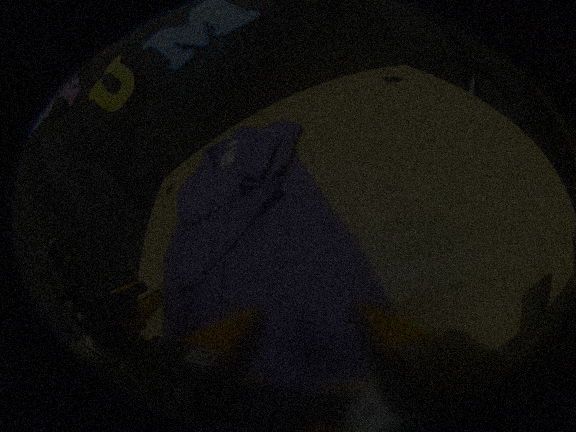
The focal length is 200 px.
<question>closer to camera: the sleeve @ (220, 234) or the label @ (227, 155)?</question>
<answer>the sleeve</answer>
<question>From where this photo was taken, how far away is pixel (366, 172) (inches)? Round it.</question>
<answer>9 inches</answer>
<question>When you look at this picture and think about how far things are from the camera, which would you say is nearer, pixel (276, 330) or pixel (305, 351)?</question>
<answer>pixel (305, 351)</answer>
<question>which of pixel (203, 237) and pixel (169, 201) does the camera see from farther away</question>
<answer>pixel (169, 201)</answer>
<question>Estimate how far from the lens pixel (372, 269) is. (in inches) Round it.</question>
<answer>7 inches</answer>
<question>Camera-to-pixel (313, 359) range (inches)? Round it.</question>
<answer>6 inches</answer>
